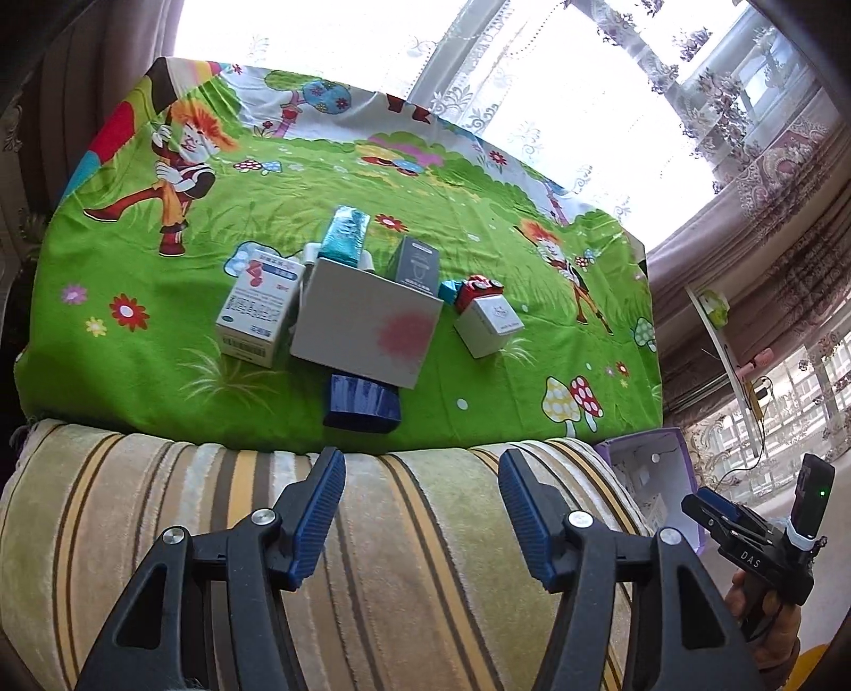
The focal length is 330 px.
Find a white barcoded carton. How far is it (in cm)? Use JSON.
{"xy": [252, 315], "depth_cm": 18.2}
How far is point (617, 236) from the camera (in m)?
0.55
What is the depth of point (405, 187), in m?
0.42
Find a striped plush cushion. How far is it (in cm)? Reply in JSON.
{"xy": [420, 581], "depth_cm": 11.8}
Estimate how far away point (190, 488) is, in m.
0.12
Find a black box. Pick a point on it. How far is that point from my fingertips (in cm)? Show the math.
Where the fingertips would meet: pixel (418, 453), depth ≈ 13.1 cm
Black box: pixel (415, 264), depth ≈ 27.3 cm
Forward = object depth - fingertip depth = 27.3 - 13.1 = 14.2 cm
Right of the fingertips ≈ -0.4 cm
Down from the fingertips ≈ -12.3 cm
Straight-line distance = √(forward² + right² + down²) = √(14.2² + (-0.4)² + (-12.3)²) = 18.8 cm
